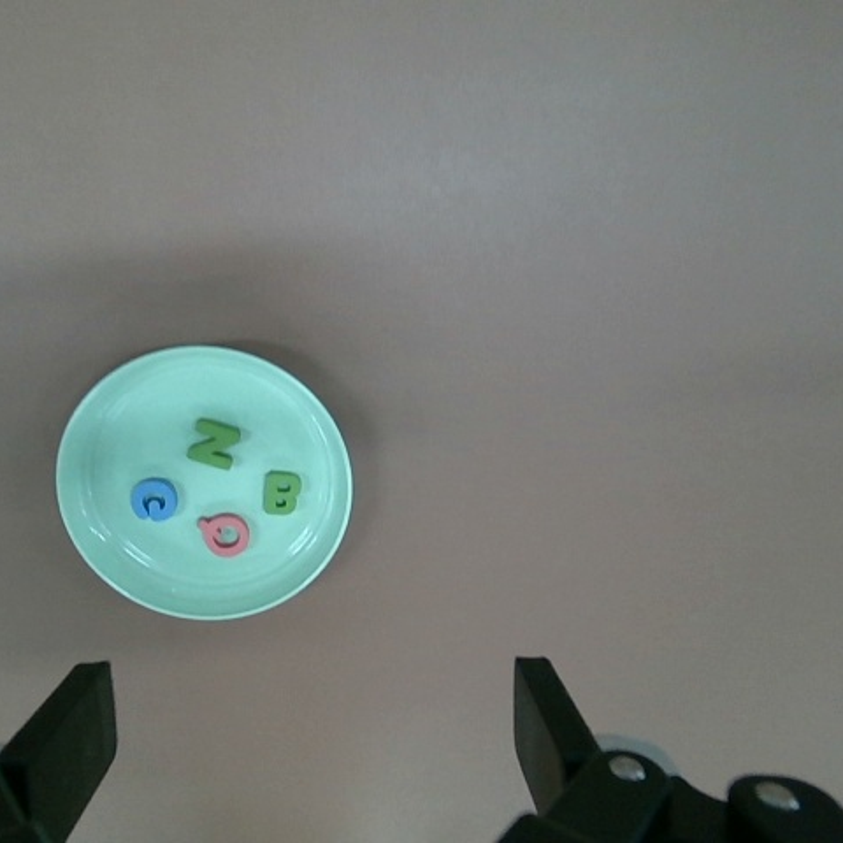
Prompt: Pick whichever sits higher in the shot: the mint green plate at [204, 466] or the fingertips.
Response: The mint green plate at [204, 466]

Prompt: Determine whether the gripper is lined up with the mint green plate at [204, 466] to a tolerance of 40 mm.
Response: No

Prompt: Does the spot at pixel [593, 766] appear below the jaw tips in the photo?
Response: Yes

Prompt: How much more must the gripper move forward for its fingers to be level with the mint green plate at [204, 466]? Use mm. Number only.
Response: 321

